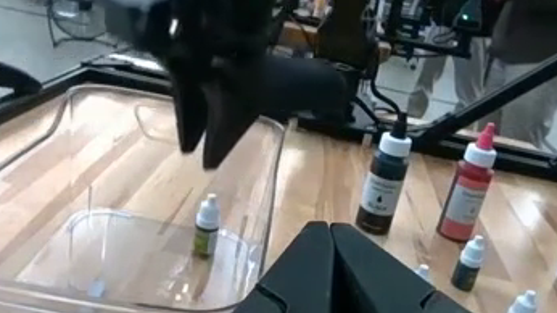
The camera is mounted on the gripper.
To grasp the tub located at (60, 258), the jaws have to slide left.
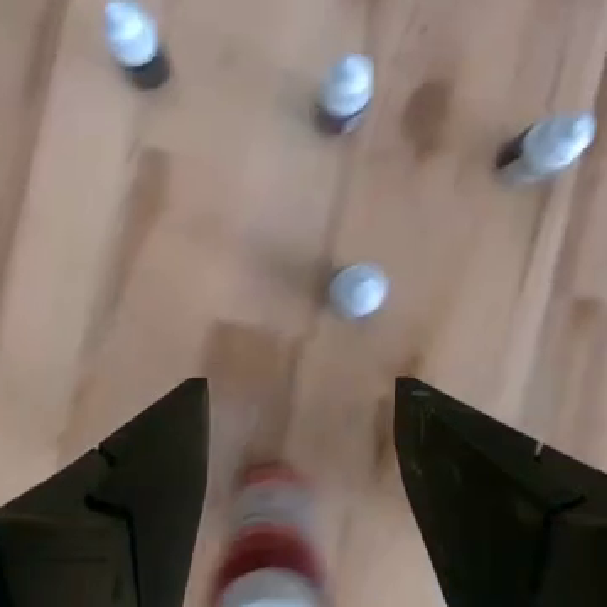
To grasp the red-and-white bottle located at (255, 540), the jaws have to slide left.
